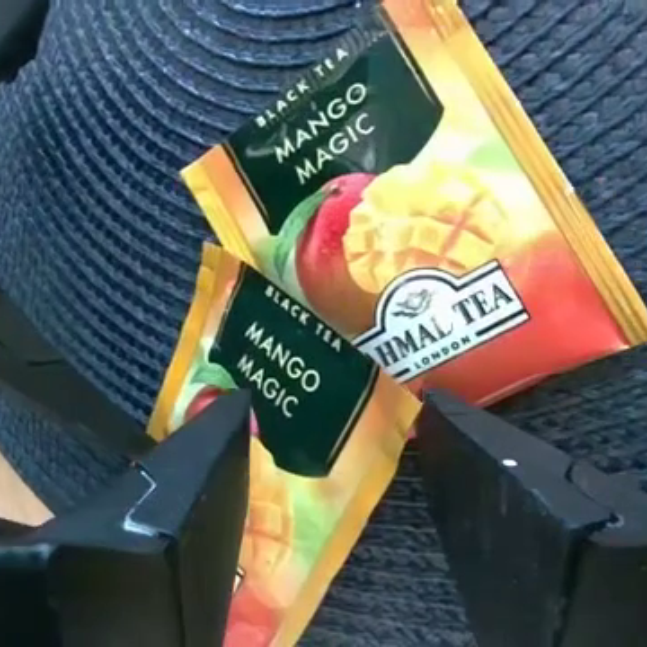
L/R offset to the yellow tea packet seen at x=387, y=194 from the tips in cm? right by 0.9 centimetres
How far forward along the gripper's pointing direction does the yellow tea packet seen at x=387, y=194 sit relative to the gripper's fingertips in cm? around 2.3 centimetres
In the camera on the hand, the yellow tea packet seen at x=387, y=194 is how much up or down from the gripper center line in cm? up by 3.8 centimetres
